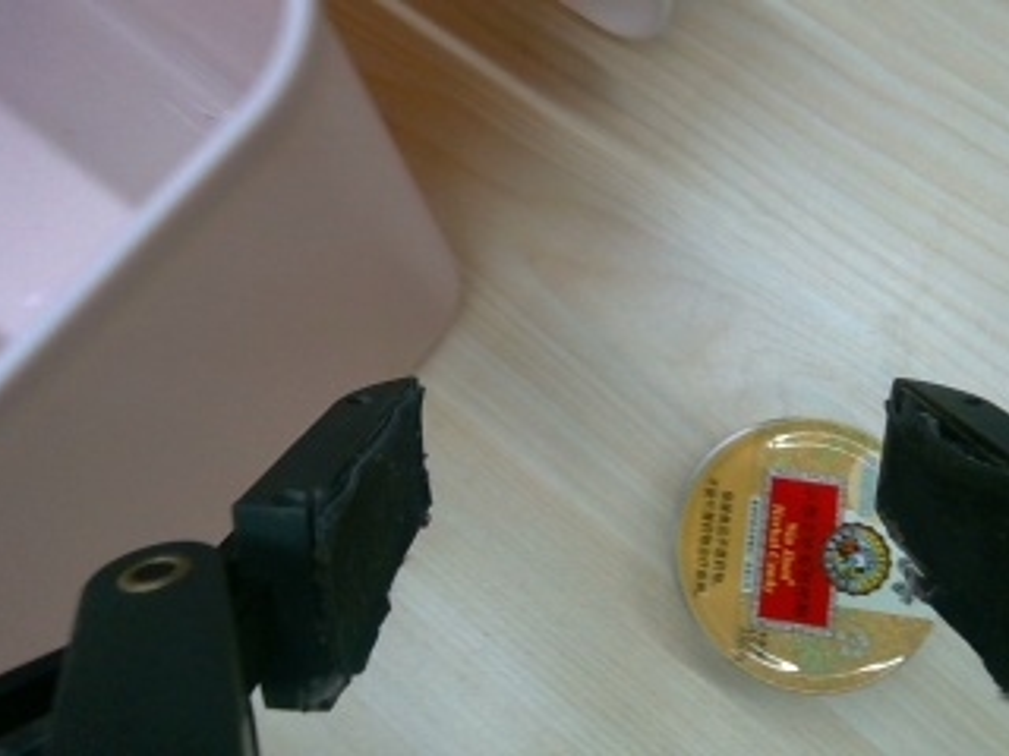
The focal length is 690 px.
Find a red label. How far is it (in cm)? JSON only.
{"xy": [799, 552], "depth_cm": 17.6}
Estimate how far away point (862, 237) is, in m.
0.216
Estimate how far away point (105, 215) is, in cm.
22.3
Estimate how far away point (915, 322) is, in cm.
21.1
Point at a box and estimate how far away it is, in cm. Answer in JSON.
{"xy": [115, 285], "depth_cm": 8.8}
